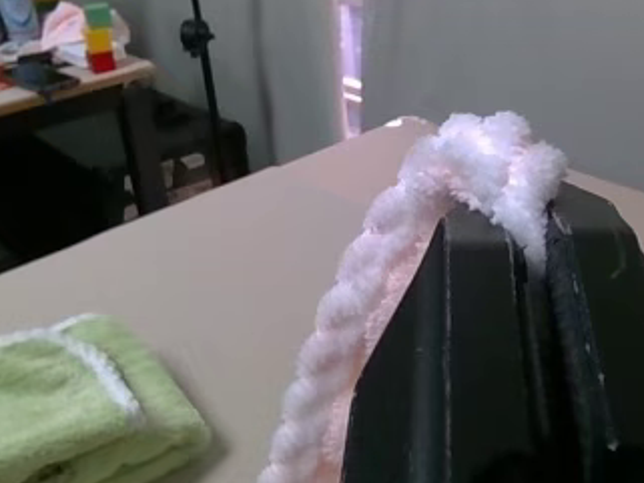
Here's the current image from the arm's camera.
Prompt: Need the closer of pixel column 618, row 279 and pixel column 203, row 201 to the camera.
Response: pixel column 618, row 279

Prompt: How far off is pixel column 95, row 65 from whoever took this picture? Round it.
Response: 152 centimeters

Prompt: farther from camera: pixel column 600, row 365 or pixel column 440, row 141?
Response: pixel column 440, row 141

Prompt: depth from camera for pixel column 388, row 357
Round it.
Response: 7 centimeters

Prompt: Guess how far pixel column 584, row 287 is from the lens. Round it.
Response: 7 centimeters

Prompt: Kindly provide the distance between pixel column 584, row 287 and pixel column 600, row 365. Round it.
Response: 1 centimeter

